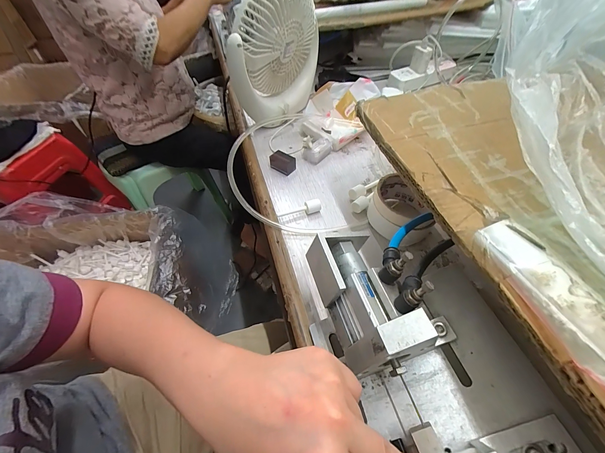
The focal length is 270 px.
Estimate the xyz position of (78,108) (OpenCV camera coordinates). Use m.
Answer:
(-0.943, -0.497, 1.143)

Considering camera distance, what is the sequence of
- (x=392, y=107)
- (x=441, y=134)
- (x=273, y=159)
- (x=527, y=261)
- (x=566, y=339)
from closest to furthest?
1. (x=566, y=339)
2. (x=527, y=261)
3. (x=441, y=134)
4. (x=392, y=107)
5. (x=273, y=159)

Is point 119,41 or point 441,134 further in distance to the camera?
point 119,41

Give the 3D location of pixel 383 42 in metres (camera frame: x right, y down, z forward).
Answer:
(0.215, -0.489, 0.718)

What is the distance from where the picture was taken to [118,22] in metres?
0.56

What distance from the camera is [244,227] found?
1.09m

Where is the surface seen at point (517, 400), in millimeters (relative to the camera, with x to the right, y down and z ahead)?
(159, 129, 201)

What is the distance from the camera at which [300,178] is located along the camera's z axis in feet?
1.47

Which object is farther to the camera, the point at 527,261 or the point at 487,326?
the point at 487,326

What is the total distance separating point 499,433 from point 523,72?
279 millimetres

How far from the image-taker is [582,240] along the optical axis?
0.535ft

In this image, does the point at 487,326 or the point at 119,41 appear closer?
the point at 487,326

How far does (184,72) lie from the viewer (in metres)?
0.82

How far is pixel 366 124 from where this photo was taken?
0.990 feet

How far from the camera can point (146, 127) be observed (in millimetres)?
790

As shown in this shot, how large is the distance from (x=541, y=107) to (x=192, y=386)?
0.31 m

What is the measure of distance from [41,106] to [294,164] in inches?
51.24

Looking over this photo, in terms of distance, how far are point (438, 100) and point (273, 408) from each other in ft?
1.15

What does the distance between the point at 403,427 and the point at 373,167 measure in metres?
0.36

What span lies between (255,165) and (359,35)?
55.0 centimetres

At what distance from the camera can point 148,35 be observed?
1.877 ft

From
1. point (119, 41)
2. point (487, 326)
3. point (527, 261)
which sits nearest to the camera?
point (527, 261)

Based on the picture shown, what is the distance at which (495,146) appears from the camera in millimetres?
259
